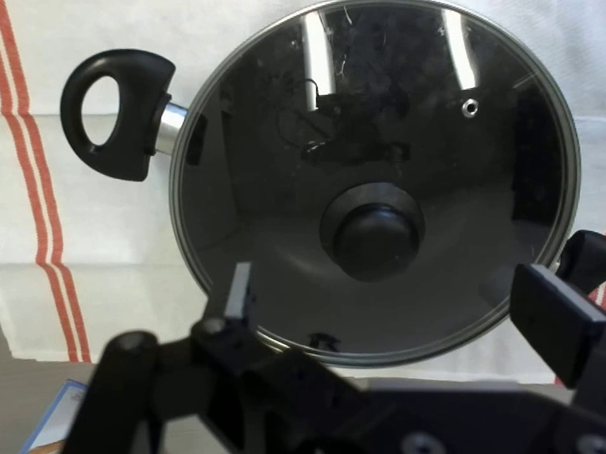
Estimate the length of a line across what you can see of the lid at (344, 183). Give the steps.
Physical size ≈ 24.6 cm
Opposite edges: (171, 183), (578, 183)
Size in the image = 578 - 171 = 407 px
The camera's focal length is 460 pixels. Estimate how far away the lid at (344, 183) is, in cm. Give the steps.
Distance = focal length * physical size / size in the image = 460 * 24.6 / 407 = 27.8 cm
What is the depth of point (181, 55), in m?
0.36
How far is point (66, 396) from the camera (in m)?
0.51
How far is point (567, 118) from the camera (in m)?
0.26
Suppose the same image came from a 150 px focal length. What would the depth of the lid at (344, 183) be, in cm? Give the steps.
Distance = focal length * physical size / size in the image = 150 * 24.6 / 407 = 9.1 cm
